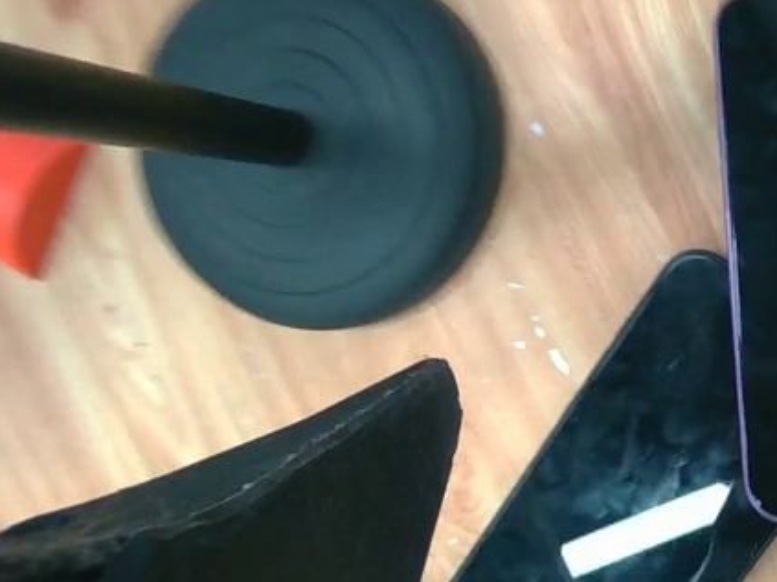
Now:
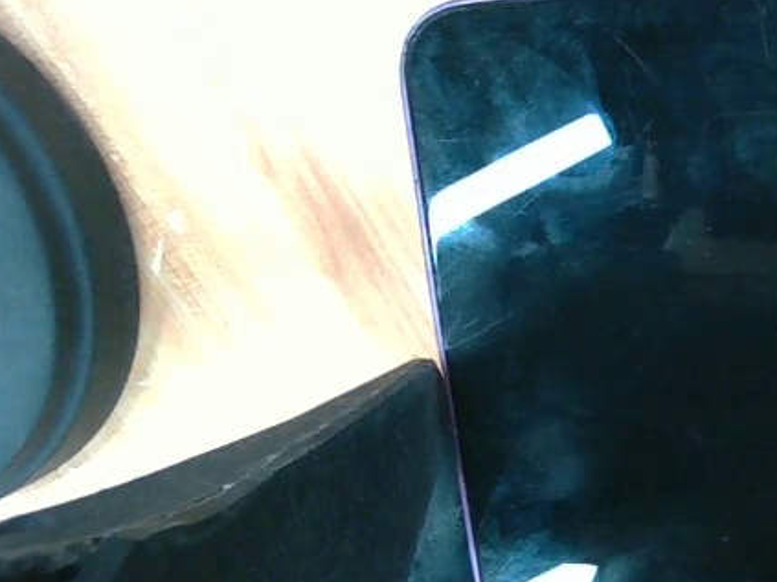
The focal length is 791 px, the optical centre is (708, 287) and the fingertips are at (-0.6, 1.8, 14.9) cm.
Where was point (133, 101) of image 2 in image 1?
[526, 60]
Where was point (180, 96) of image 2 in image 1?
[556, 48]
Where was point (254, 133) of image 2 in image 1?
[602, 78]
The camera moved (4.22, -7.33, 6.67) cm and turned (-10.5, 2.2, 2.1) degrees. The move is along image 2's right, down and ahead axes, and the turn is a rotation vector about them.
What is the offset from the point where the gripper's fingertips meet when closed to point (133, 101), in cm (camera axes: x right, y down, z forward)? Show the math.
Match in image 1: (526, 60)
Lens distortion: small
Corrected for the turn = (526, 60) rotated by (10.5, -2.2, -2.1) degrees = (467, -103)
Shift in x = 467 − 133 = 334 px
Pixels from centre = 467 − 708 = -241 px
Depth = (focal length × move right − pixels from centre × move ahead) / shift = (791 × 4.22 − (-241) × 6.67) / 334 = (3338.02 − (-1607.47)) / 334 = 4945.49 / 334 = 14.8 cm
Right of the camera = (x − centre x) × depth / focal length = (133 − 708) × 14.8 / 791 = -10.8 cm
Down from the camera = (y − centre y) × depth / focal length = (101 − 287) × 14.8 / 791 = -3.5 cm
From the fingertips = (right, down, depth) − fingertips = (-10.8, -3.5, 14.8) − (-0.6, 1.8, 14.9) = (-10.2, -5.3, -0.1) cm
Between the fingers? no
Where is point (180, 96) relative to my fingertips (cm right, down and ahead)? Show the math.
Match in image 1: (556, 48)
Lens distortion: small
Corrected for the turn = (556, 48) rotated by (10.5, -2.2, -2.1) degrees = (499, -117)
Shift in x = 499 − 180 = 319 px
Pixels from centre = 499 − 708 = -209 px
Depth = (focal length × move right − pixels from centre × move ahead) / shift = (791 × 4.22 − (-209) × 6.67) / 319 = (3338.02 − (-1394.03)) / 319 = 4732.05 / 319 = 14.8 cm
Right of the camera = (x − centre x) × depth / focal length = (180 − 708) × 14.8 / 791 = -9.9 cm
Down from the camera = (y − centre y) × depth / focal length = (96 − 287) × 14.8 / 791 = -3.6 cm
From the fingertips = (right, down, depth) − fingertips = (-9.9, -3.6, 14.8) − (-0.6, 1.8, 14.9) = (-9.3, -5.4, -0.1) cm
Between the fingers? no
